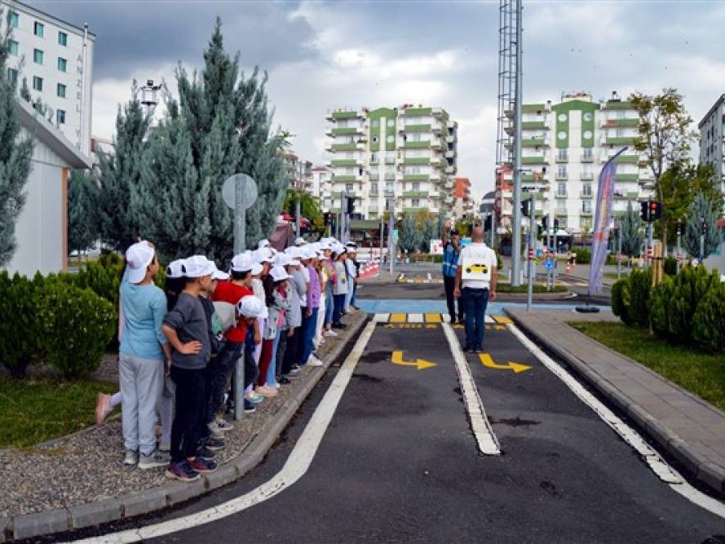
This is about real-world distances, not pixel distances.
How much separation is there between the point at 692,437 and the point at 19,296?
7.44 m

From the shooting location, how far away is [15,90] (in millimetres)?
7413

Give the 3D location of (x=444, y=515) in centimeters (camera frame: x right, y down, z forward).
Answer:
(55, 164, 501)

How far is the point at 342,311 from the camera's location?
53.3 feet

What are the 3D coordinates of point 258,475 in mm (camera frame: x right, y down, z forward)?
(-829, 1612, 5916)

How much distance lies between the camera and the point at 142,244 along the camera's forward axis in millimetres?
5886

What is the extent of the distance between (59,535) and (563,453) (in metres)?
4.13

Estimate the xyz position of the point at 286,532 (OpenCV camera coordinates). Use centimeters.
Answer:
(-48, 165, 470)

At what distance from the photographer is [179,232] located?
1167 cm

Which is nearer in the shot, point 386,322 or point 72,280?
point 72,280

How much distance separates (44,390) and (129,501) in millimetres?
4229

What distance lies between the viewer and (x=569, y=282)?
39016 mm

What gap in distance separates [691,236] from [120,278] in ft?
151

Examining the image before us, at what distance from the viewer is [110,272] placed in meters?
11.2

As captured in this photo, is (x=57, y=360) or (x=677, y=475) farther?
(x=57, y=360)

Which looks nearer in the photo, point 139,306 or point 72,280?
point 139,306

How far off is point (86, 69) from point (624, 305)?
6452 centimetres

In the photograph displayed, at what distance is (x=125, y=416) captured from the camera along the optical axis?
237 inches

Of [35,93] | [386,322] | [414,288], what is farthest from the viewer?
[35,93]

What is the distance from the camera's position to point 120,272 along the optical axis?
10328 mm

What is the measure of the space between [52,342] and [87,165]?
28.1ft

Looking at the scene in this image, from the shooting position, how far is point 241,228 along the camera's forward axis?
771 cm

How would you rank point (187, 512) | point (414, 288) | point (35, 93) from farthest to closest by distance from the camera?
1. point (35, 93)
2. point (414, 288)
3. point (187, 512)
